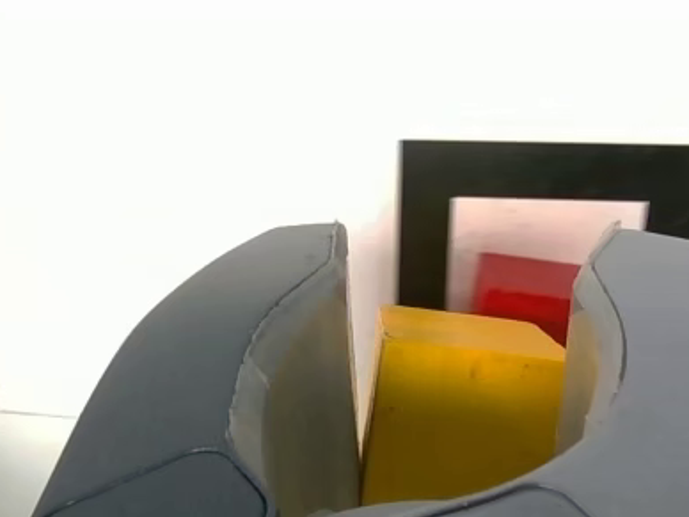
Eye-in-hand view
Is the surface at [114, 254] more remote from the camera than the red cube seen at [522, 294]?
Answer:
yes
Is the surface at [316, 43] more remote from the camera than the surface at [98, 322]?
Answer:
no
Give me the range from the camera to the surface at [251, 150]. Answer in inches. Round it.
Answer:
approximately 9 inches
Depth estimate for the surface at [546, 212], please. Answer in inches. Round it.
Answer:
approximately 9 inches
Is the surface at [187, 48] in excess of 20 inches from the lens?
Answer:
no
Compute the depth of the surface at [501, 217] in camera coordinates. Answer in inches. Round it.
Answer:
approximately 9 inches
